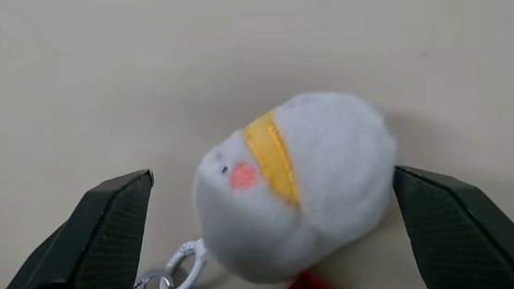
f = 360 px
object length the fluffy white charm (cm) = 6.0
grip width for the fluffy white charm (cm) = 4.1
